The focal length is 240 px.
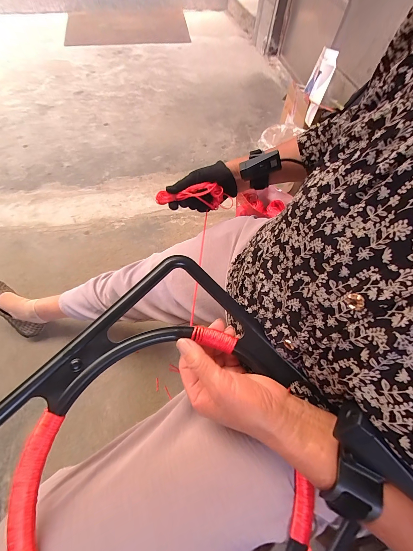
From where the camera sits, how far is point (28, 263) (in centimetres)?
96.0

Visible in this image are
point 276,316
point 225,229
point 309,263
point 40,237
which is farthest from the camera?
point 40,237

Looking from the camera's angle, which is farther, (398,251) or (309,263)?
(309,263)

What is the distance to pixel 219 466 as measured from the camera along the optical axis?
0.239 meters

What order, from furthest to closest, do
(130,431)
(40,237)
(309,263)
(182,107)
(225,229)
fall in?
(182,107)
(40,237)
(225,229)
(130,431)
(309,263)

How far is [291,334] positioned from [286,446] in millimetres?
95

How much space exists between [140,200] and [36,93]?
4.823ft

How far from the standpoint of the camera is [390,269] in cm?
16.1

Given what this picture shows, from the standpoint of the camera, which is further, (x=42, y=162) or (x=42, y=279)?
(x=42, y=162)

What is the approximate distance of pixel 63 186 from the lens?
1.231m

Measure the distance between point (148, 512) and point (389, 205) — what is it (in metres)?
0.315

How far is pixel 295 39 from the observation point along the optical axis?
151.4 cm

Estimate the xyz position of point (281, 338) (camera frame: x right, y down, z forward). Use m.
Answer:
(0.078, 0.065, 0.252)

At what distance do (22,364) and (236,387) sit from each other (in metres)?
0.860

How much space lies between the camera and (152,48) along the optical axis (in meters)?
1.722

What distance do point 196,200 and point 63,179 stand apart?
1.152m

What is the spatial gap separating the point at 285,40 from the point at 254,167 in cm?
178.9

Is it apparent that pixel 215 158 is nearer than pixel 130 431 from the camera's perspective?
No

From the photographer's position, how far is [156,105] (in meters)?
1.473

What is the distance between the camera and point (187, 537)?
0.205m

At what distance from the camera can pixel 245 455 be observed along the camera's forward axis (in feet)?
0.812

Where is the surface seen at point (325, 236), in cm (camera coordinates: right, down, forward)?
(9.8, -3.2, 19.8)

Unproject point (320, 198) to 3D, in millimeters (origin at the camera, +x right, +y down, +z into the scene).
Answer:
(98, -67, 207)
